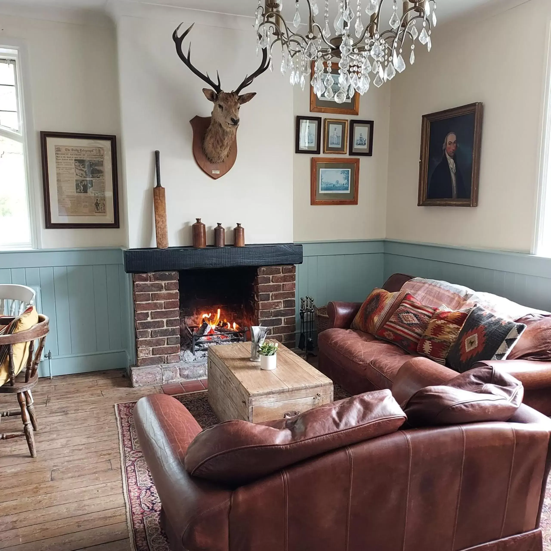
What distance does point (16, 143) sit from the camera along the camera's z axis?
12.2 feet

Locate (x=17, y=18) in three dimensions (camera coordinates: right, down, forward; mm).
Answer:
(-1884, -1880, 3547)

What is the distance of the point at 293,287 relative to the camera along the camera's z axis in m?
4.21

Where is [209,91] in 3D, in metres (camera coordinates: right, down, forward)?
(-0.46, -1.30, 3.43)

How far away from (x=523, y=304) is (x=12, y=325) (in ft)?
10.6

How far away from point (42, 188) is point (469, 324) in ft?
10.6

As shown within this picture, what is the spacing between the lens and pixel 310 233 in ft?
15.1

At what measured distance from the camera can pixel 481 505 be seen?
1.57 metres

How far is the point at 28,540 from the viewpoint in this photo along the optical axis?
2.04 m

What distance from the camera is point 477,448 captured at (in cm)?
150

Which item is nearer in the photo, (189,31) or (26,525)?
(26,525)

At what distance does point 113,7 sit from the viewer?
11.3ft

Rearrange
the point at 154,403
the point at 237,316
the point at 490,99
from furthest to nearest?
1. the point at 237,316
2. the point at 490,99
3. the point at 154,403

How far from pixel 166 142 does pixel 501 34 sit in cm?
255

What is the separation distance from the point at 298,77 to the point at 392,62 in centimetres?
51

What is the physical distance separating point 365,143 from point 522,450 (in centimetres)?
357

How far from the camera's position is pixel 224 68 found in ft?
12.4

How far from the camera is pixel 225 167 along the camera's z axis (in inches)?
152

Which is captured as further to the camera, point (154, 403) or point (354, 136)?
point (354, 136)

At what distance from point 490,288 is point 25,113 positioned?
147 inches

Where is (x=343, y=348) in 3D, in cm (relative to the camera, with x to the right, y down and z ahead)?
(48, 51, 338)

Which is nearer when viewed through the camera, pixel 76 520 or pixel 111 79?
pixel 76 520

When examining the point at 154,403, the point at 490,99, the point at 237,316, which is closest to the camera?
the point at 154,403
